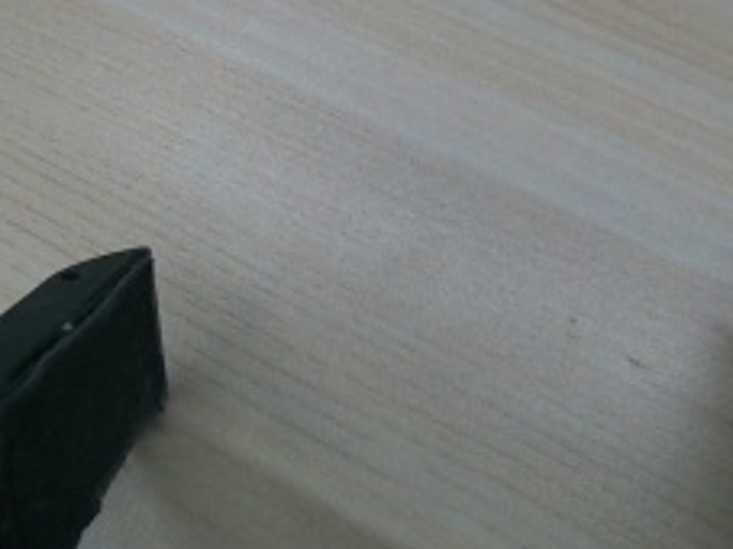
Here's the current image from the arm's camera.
The depth at the spot at pixel (182,50) is 129 millimetres.
The camera sees the spot at pixel (66,240) at a depth of 114 millimetres.
Comparing the spot at pixel (321,421) with the spot at pixel (360,111), the object at greater depth is the spot at pixel (360,111).
The spot at pixel (524,211) lies at roughly 112 millimetres from the camera.
The range from the camera to the spot at pixel (686,376) is 100 millimetres.
The spot at pixel (318,208) has a depth from the camera of 114 millimetres.
